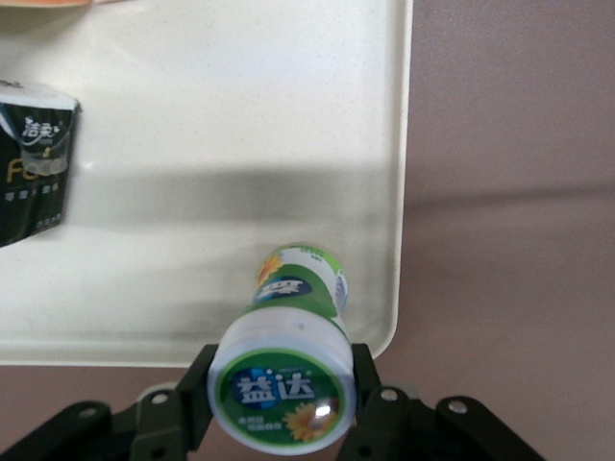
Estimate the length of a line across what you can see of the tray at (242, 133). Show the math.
True size ≈ 18.5 cm
Edge pixels: (70, 182), (403, 182)
Size in pixels = 403 - 70 = 333 px
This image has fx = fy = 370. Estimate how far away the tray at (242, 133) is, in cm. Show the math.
Depth = focal length × true size / size in pixels = 370 × 18.5 / 333 = 20.6 cm
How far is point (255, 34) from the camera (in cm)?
17.9
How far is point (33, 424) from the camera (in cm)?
26.9
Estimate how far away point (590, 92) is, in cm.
18.1
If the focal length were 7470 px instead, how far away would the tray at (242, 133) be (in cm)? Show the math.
Depth = focal length × true size / size in pixels = 7470 × 18.5 / 333 = 415.0 cm
